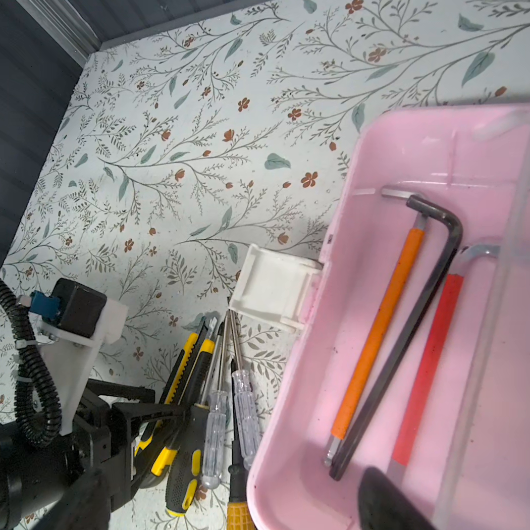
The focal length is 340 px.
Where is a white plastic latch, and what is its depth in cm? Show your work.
Position in the image: (276, 286)
Endpoints: (264, 321), (287, 254)
Size in pixels = sqrt((287 - 264)^2 + (321 - 254)^2) = 71 px
Actual size ≈ 4.7 cm
Distance = focal length * actual size / size in pixels = 340 * 4.7 / 71 = 22.5 cm
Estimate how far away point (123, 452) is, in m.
0.236
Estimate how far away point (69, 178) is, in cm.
54.8
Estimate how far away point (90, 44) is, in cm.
66.1
